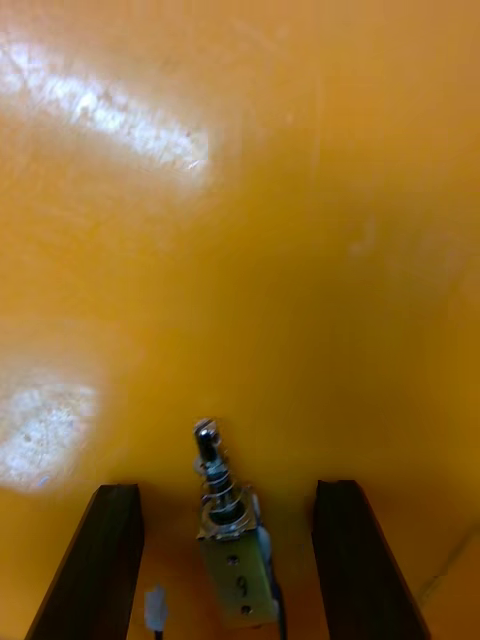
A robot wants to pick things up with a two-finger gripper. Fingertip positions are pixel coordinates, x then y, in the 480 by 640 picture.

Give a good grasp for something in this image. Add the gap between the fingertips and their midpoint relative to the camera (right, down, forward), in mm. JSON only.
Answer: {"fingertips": [[161, 538], [308, 511]], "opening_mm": 38, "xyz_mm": [1, 54, 98]}

